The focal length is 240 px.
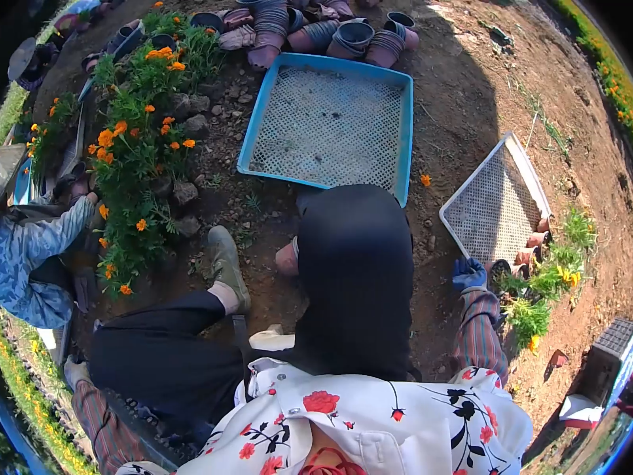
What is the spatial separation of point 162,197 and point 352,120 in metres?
0.556

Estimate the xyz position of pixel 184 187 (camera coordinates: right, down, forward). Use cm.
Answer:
(-33.7, -13.3, 54.9)

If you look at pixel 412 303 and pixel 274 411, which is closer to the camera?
pixel 274 411

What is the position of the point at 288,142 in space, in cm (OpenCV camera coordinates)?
(-7.0, -24.3, 58.8)

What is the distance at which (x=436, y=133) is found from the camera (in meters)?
0.607

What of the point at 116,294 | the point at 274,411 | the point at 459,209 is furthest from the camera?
the point at 459,209

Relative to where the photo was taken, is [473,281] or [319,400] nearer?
[319,400]

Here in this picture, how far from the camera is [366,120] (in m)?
0.611

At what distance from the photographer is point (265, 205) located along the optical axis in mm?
625

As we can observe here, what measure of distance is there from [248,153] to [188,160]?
173mm

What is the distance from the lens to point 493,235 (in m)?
0.592

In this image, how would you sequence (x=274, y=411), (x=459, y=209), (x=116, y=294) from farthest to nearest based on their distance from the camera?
(x=459, y=209) > (x=116, y=294) > (x=274, y=411)

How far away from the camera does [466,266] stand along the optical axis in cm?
55.4

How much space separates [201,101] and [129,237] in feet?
1.278

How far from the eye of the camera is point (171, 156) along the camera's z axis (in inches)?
19.88

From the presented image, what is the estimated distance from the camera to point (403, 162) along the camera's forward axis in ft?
1.905

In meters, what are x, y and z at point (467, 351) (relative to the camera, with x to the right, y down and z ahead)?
(0.282, 0.202, 0.348)

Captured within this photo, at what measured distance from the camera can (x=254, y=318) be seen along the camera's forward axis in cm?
65.0

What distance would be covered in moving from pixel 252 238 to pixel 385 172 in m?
0.399

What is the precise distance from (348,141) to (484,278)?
49.0cm

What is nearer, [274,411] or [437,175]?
[274,411]

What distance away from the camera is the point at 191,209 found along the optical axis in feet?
1.968

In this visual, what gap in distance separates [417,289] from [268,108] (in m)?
0.641
